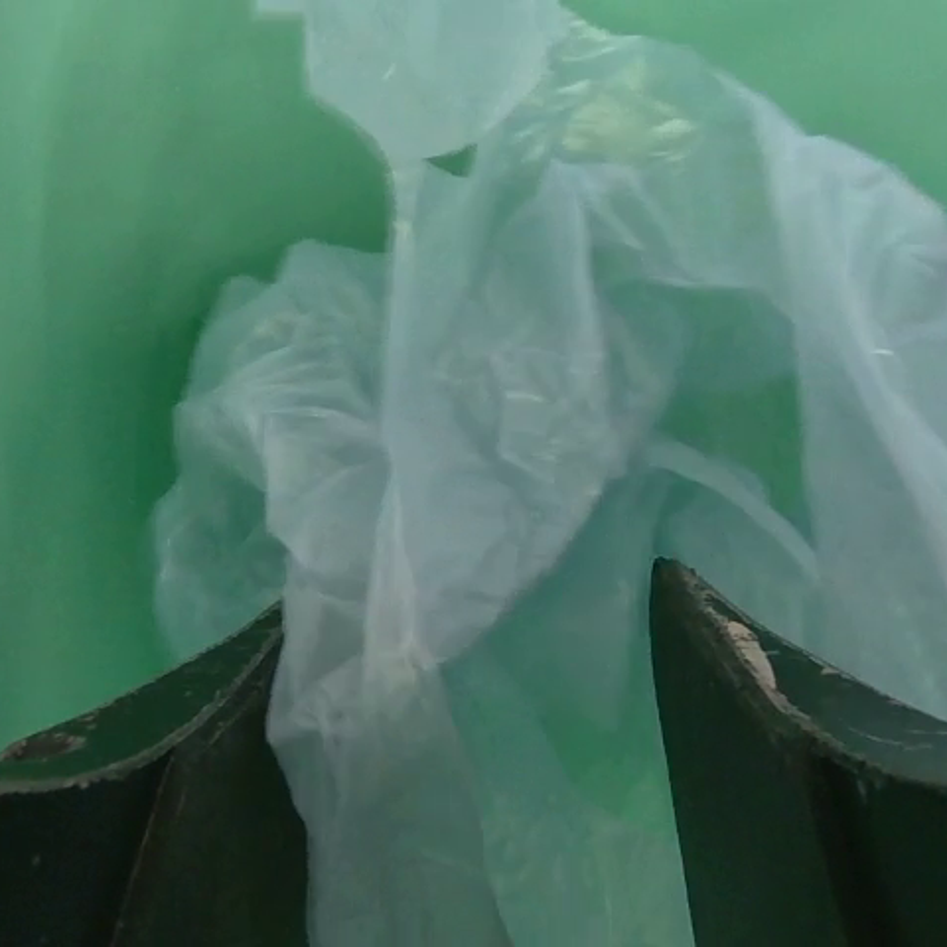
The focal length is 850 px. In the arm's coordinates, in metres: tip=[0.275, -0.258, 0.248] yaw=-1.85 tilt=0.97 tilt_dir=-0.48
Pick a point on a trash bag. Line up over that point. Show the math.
Trash bag: at (511, 395)
Spot straight below the gripper: (357, 548)
Error right in the picture ≈ -0.004 m
Error up in the picture ≈ 0.029 m
Picture right, in the arm's axes = (cos(yaw), sin(yaw)) = (cos(-1.85), sin(-1.85)) = (-0.276, -0.961)
Picture up, in the arm's axes = (-sin(yaw), cos(yaw)) = (0.961, -0.276)
Move = error right × picture right + error up × picture up = -0.004 × (-0.276, -0.961) + 0.029 × (0.961, -0.276) = (0.029, -0.004) m
Target = tip + move = (0.275, -0.258) + (0.029, -0.004) = (0.304, -0.262) m
Length of the move = √(0.029² + (-0.004)²) = 0.029 m
Already lined up (within 0.02 m)? 0.029 ≥ 0.02, so no
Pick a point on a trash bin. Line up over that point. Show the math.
Trash bin: at (20, 395)
Spot straight below the gripper: (357, 548)
Error right in the picture ≈ -0.076 m
Error up in the picture ≈ 0.030 m
Picture right, in the arm's axes = (cos(yaw), sin(yaw)) = (cos(-1.85), sin(-1.85)) = (-0.276, -0.961)
Picture up, in the arm's axes = (-sin(yaw), cos(yaw)) = (0.961, -0.276)
Move = error right × picture right + error up × picture up = -0.076 × (-0.276, -0.961) + 0.030 × (0.961, -0.276) = (0.050, 0.065) m
Target = tip + move = (0.275, -0.258) + (0.050, 0.065) = (0.325, -0.193) m
Length of the move = √(0.050² + 0.065²) = 0.082 m
Already lined up (within 0.02 m)? 0.082 ≥ 0.02, so no
